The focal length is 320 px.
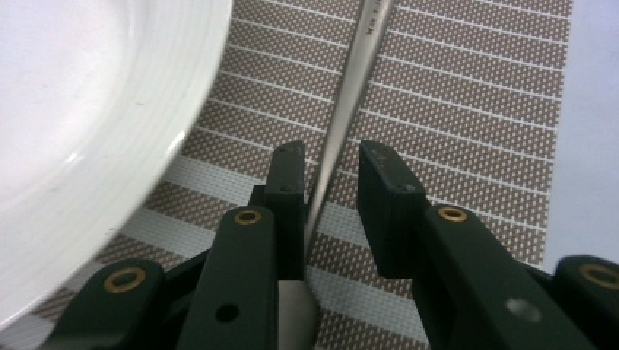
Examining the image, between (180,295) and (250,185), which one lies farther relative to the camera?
(250,185)

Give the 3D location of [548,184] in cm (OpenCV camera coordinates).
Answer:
(8.4, 0.3, 11.1)

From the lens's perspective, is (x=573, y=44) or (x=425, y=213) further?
(x=573, y=44)

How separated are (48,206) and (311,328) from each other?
83mm

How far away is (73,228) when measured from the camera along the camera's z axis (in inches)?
3.09

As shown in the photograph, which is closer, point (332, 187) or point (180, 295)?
point (180, 295)

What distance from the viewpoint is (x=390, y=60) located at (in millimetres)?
127

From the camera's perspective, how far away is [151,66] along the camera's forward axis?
0.315 ft

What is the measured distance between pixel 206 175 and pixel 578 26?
160 millimetres

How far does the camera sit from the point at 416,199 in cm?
7.0

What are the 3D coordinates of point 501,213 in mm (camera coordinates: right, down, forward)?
(66, 13, 109)

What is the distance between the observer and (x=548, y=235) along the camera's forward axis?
0.106 m

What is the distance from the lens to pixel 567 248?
4.13 inches

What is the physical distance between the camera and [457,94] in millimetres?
122

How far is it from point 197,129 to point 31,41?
80mm

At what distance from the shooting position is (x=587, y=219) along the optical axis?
10.7cm

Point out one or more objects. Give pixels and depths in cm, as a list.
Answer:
- silver utensil [349,94]: 12.2 cm

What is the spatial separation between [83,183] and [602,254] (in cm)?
16.0
